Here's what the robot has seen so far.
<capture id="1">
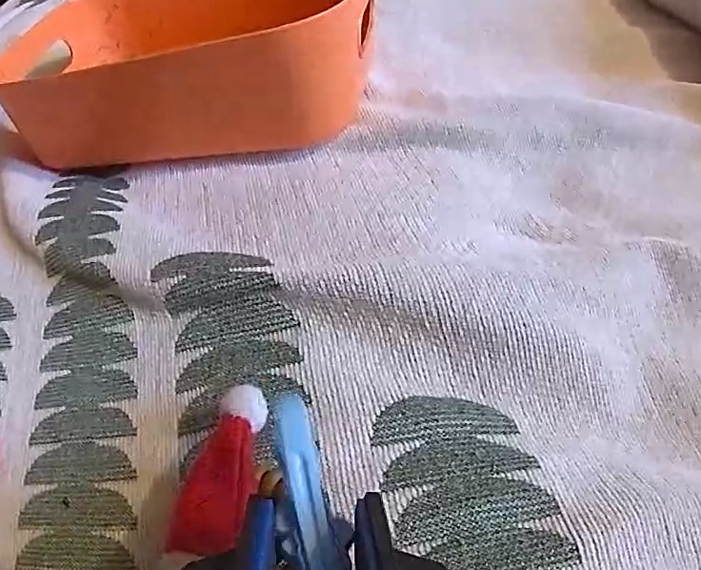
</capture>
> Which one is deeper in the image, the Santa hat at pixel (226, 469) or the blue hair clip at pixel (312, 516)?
The Santa hat.
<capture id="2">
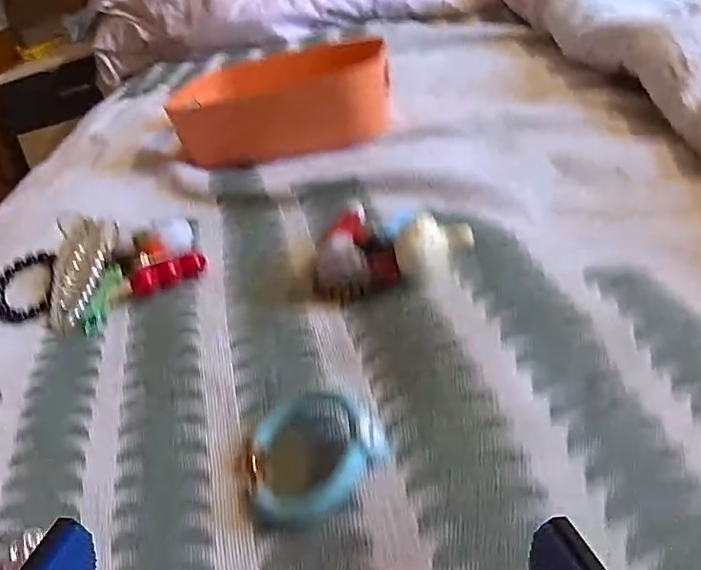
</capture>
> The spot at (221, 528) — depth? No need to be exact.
9 in.
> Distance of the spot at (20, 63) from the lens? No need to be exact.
59 in.
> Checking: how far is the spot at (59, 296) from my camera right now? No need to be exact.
14 in.
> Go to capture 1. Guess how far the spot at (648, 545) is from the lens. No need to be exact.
5 in.
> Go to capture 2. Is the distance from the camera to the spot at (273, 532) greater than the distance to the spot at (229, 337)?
No.
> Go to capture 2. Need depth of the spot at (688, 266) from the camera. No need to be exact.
12 in.
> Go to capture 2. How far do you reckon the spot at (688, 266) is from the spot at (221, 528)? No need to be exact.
11 in.
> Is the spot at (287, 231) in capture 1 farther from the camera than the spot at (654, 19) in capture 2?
No.
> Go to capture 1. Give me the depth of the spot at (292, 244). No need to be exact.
9 in.
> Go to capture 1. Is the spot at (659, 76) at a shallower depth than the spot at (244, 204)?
No.
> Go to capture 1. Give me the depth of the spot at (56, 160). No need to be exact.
11 in.
